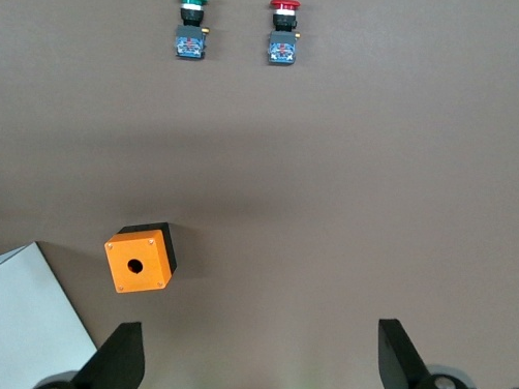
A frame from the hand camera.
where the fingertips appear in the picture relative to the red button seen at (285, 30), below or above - Below.
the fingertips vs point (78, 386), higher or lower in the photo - Higher.
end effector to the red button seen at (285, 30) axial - 380 mm.
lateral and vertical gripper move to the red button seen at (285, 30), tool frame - Right 12 mm; up 213 mm.
